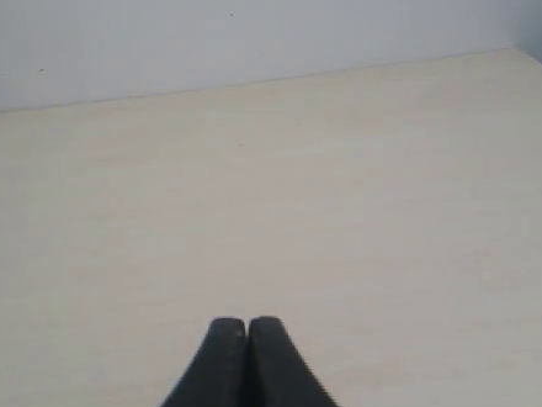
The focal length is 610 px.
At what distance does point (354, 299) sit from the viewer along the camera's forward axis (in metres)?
0.399

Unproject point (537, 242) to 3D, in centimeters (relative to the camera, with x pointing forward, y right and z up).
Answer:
(44.7, 19.0, -2.8)

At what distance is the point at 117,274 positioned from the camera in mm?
425

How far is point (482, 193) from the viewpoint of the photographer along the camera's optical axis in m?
0.500

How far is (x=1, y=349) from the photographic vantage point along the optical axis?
36.8 centimetres

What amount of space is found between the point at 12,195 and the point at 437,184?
14.09 inches

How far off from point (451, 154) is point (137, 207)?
28.0cm

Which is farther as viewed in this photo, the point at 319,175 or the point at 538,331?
the point at 319,175

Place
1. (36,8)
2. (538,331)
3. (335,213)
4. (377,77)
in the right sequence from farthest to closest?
(377,77)
(36,8)
(335,213)
(538,331)

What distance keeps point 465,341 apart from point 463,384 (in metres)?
0.033

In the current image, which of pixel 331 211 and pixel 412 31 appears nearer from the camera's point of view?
pixel 331 211

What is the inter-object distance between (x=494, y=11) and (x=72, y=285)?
535 millimetres

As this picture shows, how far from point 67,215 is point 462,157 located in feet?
1.125

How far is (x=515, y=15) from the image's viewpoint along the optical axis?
0.685 m

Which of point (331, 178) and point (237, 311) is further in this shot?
point (331, 178)

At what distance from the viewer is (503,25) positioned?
0.690 metres

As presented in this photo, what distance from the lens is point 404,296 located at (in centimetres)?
40.1

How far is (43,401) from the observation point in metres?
0.337

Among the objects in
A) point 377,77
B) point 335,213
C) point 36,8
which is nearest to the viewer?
point 335,213

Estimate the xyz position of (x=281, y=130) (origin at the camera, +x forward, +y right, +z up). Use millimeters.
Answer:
(601, 10, 73)

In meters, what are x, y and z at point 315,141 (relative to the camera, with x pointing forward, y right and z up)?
(0.580, 0.043, 0.059)

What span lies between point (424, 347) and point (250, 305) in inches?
4.32

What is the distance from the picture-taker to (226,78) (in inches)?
26.50
